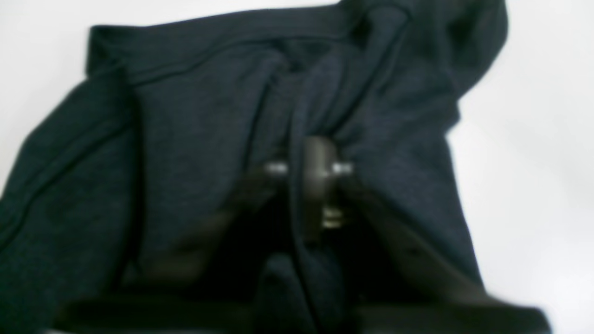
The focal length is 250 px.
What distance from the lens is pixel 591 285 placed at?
0.109 meters

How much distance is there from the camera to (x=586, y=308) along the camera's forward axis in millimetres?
107

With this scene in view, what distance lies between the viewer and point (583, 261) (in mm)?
113

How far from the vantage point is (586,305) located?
0.352ft

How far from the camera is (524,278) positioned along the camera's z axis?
111 millimetres
